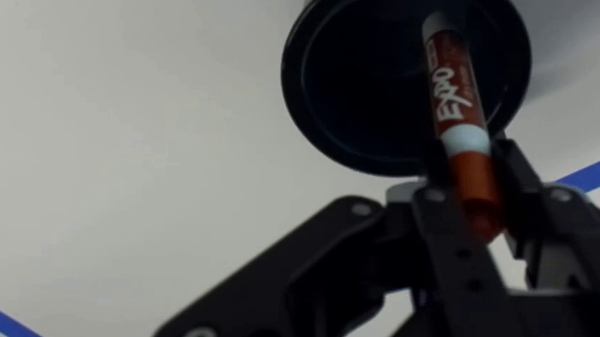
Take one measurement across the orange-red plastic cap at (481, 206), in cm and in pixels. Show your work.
Actual span ≈ 2.8 cm
Edge pixels: (467, 151), (490, 241)
Apparent span = √((490 - 467)² + (241 - 151)²) = 93 px
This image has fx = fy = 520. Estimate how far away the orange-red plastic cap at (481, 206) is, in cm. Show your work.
Distance from the camera = focal length · actual span / apparent span = 520 · 2.8 / 93 = 15.7 cm
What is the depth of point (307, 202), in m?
0.373
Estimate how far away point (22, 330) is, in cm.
44.5
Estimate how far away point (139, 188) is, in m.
0.362
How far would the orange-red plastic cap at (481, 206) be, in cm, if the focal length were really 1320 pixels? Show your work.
Distance from the camera = focal length · actual span / apparent span = 1320 · 2.8 / 93 = 39.7 cm
